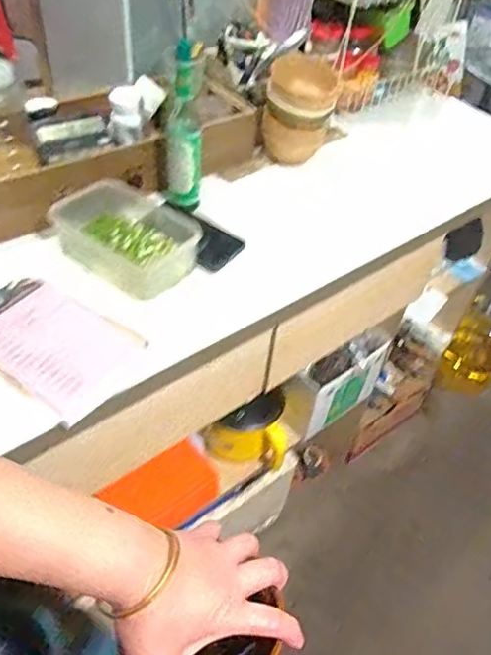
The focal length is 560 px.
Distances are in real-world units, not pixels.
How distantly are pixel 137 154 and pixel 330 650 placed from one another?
1188mm

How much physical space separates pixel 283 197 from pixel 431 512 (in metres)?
1.008

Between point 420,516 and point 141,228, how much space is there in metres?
1.135

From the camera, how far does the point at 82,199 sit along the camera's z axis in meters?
0.816

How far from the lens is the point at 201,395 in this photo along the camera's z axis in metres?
0.776

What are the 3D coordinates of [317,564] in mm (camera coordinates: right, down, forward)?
(185, 613, 1409)

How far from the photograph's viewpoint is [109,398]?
24.19 inches

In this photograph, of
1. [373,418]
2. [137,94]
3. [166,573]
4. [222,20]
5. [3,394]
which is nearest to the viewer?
[166,573]

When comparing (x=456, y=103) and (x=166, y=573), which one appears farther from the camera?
(x=456, y=103)

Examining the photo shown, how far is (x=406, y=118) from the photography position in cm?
121.8

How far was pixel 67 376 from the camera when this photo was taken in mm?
625

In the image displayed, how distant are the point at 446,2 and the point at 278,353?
3.060 ft

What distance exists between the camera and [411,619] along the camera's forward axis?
1.340m

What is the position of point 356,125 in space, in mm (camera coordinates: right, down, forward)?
(228, -412, 1146)

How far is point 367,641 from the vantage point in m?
1.302

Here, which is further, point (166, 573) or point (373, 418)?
point (373, 418)

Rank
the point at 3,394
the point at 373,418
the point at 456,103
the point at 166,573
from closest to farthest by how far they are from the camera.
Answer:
the point at 166,573, the point at 3,394, the point at 456,103, the point at 373,418

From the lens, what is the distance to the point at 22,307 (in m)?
0.693

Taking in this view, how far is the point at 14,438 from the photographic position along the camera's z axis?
0.583m

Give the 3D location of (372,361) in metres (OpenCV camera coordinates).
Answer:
(0.276, 0.075, 1.198)

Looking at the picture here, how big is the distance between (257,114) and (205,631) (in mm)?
850

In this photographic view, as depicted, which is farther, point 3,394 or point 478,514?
point 478,514

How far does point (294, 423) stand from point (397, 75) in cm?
77.6
